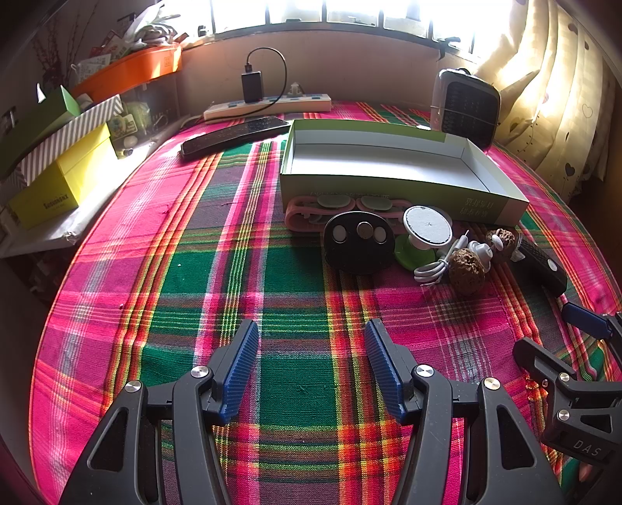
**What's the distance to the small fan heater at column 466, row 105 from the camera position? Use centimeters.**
24.4 cm

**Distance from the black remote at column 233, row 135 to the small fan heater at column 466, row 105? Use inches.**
13.8 in

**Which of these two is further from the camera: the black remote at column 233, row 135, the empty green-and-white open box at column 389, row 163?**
The black remote

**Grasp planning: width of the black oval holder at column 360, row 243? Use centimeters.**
4.5 cm

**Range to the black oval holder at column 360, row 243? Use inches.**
5.6 in

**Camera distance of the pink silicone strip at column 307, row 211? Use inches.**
6.3 in

